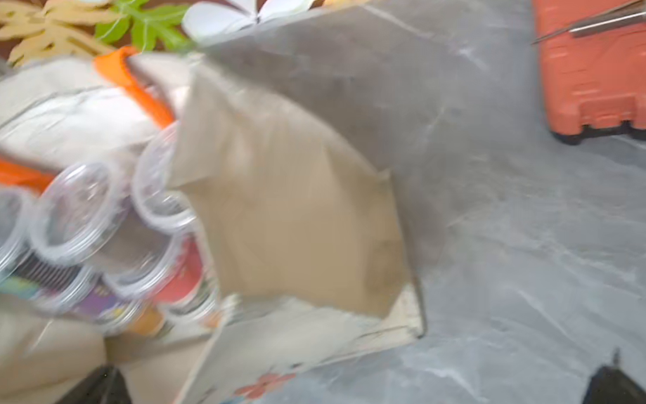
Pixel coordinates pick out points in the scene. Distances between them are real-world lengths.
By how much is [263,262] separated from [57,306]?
222 mm

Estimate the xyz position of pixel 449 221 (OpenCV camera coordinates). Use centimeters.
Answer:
(11.2, 1.3, 41.8)

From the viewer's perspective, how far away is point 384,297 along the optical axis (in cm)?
33.5

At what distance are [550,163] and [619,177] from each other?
2.10 inches

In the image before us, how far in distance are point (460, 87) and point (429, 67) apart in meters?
0.046

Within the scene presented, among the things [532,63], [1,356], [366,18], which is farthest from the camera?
[366,18]

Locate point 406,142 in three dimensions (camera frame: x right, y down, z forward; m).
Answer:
(0.085, -0.058, 0.469)

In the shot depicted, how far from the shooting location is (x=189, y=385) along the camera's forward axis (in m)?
0.224

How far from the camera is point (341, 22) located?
22.94 inches

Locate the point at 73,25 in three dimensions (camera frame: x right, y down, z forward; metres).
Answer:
(-0.385, -0.259, 0.727)

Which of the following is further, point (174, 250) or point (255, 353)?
point (174, 250)

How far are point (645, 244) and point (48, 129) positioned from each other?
18.07 inches

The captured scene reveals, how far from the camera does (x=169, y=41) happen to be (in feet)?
2.427

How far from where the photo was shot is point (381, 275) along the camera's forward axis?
35.2cm

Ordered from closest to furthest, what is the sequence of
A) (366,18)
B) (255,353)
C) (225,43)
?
(255,353) → (366,18) → (225,43)

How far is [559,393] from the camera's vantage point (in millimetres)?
337

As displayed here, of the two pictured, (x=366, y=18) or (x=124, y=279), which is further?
(x=366, y=18)

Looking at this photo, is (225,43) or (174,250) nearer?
(174,250)

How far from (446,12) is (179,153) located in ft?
1.289

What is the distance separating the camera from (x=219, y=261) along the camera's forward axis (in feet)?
0.728

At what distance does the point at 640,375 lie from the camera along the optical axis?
0.321 metres

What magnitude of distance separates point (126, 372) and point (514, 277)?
0.353 meters

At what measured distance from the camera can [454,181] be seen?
0.431 metres
